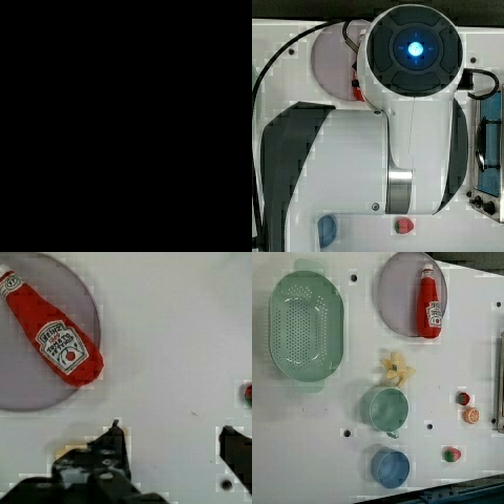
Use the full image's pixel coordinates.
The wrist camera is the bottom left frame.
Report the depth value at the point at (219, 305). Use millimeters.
about 573 millimeters

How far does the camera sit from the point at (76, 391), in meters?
about 0.538 meters

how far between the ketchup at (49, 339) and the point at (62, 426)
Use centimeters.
about 14.1 centimeters

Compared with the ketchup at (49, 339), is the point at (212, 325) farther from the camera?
yes

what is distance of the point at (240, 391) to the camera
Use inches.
about 22.5 inches

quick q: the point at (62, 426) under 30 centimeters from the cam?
no

